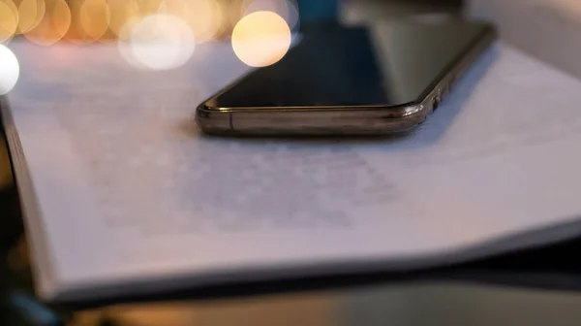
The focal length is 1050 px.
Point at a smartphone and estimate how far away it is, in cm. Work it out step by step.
Position in the image: (350, 81)
Opposite edges: (198, 119), (492, 41)
Apparent size = √((492 − 198)² + (119 − 41)²) = 304 px
Physical size ≈ 11.0 cm
Distance = focal length × physical size / apparent size = 1050 × 11.0 / 304 = 38.0 cm
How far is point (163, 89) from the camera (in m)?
0.420
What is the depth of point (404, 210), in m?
0.310
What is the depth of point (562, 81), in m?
0.419
